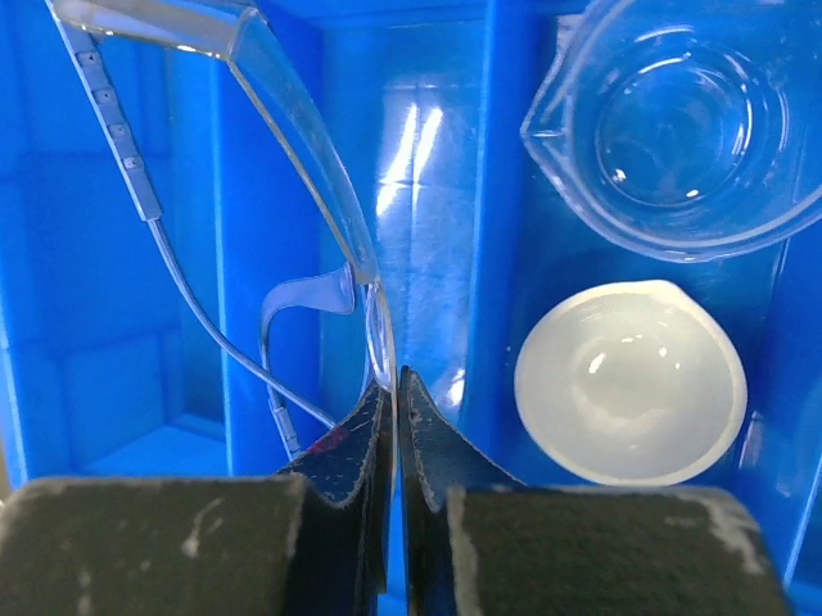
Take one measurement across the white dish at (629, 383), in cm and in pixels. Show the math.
Real size ≈ 6.4 cm
Opposite edges: (514, 388), (743, 379)
Apparent size = √((743 - 514)² + (388 - 379)²) = 229 px
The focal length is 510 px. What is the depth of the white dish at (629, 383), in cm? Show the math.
Depth = focal length × real size / apparent size = 510 × 6.4 / 229 = 14.3 cm
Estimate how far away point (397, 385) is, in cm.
12.7
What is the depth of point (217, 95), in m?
0.152
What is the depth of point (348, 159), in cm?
19.6
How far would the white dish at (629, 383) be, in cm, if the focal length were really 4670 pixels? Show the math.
Depth = focal length × real size / apparent size = 4670 × 6.4 / 229 = 130.5 cm
